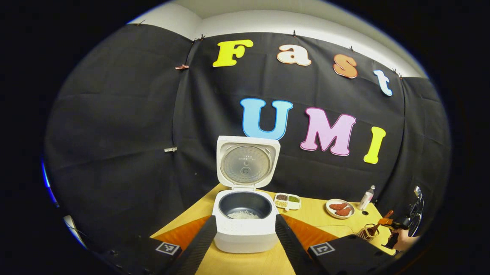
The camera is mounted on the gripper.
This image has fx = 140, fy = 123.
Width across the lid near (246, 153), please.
Something like 22.9 centimetres.

